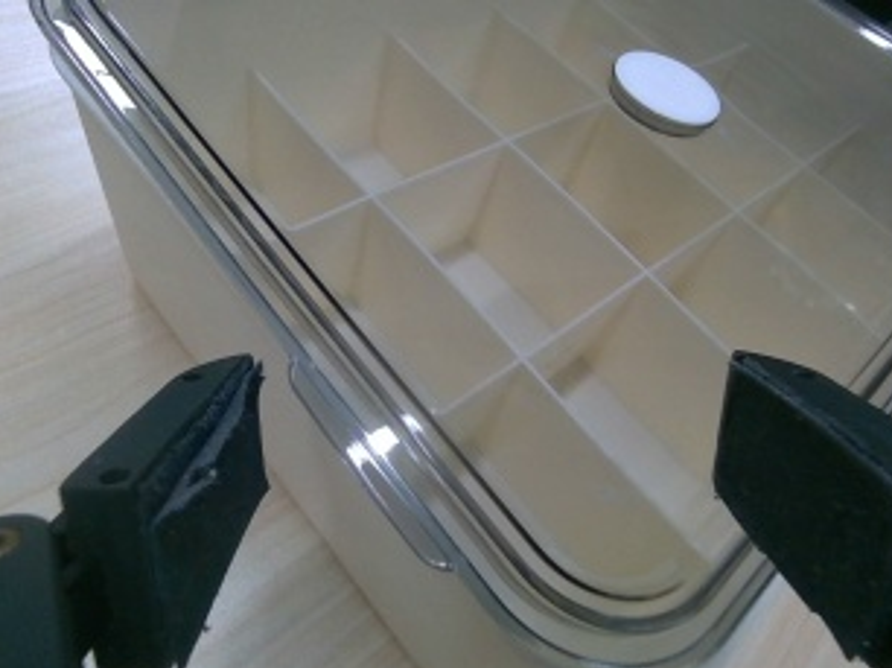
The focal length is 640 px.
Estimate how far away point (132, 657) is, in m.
0.067
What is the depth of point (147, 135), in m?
0.126
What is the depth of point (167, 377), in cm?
18.6
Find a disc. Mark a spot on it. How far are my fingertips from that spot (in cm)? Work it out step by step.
Where the fingertips would meet: pixel (482, 392), depth ≈ 11.4 cm
Disc: pixel (666, 91), depth ≈ 19.2 cm
Ahead = object depth − fingertip depth = 19.2 − 11.4 = 7.8 cm
Right of the fingertips ≈ 6.3 cm
Down from the fingertips ≈ -8.6 cm
Distance = √(ahead² + right² + down²) = √(7.8² + 6.3² + (-8.6)²) = 13.2 cm
